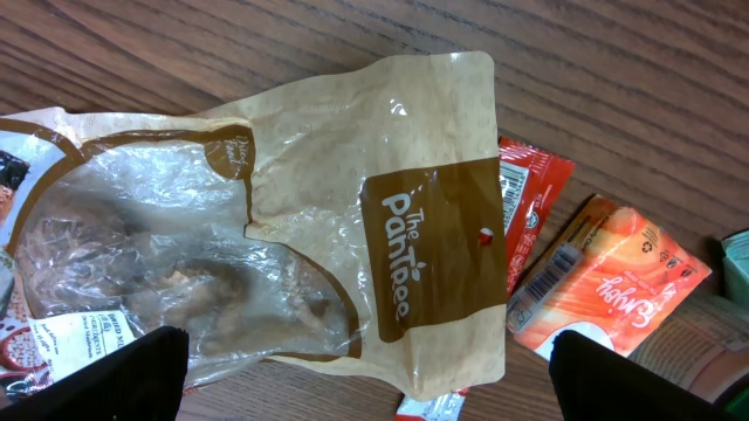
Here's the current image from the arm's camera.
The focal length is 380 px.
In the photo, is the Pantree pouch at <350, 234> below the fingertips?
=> No.
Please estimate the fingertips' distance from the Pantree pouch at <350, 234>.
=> I'd put it at 2 inches.
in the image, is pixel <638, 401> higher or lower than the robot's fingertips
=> Pixel <638, 401> is lower in the image.
